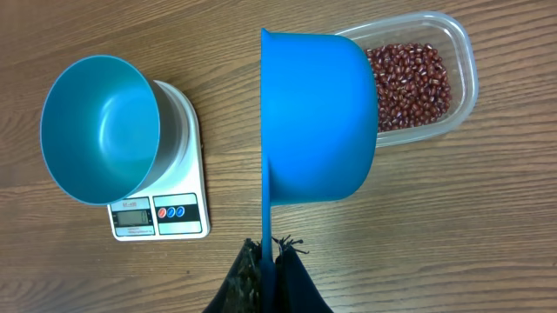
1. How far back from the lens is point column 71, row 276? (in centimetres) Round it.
45 cm.
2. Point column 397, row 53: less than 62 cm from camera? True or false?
True.
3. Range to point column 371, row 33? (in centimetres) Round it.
28 cm.
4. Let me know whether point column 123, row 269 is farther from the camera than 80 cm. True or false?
False.
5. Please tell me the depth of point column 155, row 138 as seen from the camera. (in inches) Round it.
15 in.
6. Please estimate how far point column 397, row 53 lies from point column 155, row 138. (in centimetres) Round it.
31 cm.
